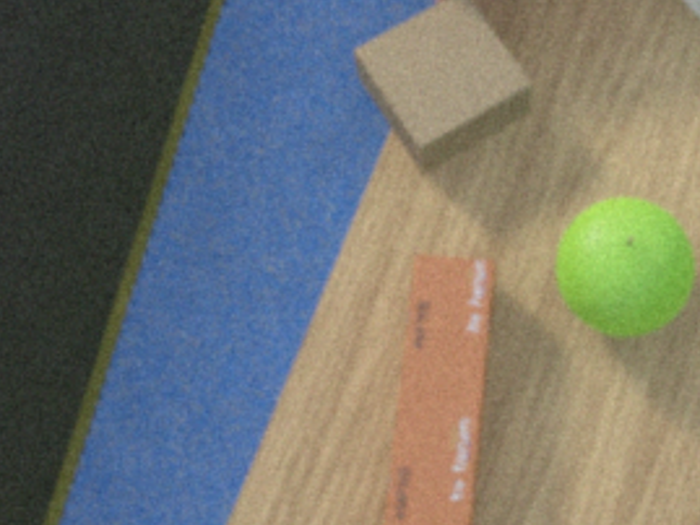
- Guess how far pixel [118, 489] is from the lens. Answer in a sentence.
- That's 853 mm.
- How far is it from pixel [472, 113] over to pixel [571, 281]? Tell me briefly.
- Close to 119 mm.
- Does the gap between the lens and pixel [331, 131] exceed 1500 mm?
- no
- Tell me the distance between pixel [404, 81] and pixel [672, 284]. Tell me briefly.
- Approximately 195 mm.
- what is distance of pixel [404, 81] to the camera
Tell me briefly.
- Roughly 877 mm.
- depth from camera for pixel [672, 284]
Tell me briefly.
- Estimated at 801 mm.
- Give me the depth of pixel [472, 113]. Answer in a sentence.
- I'd estimate 866 mm.
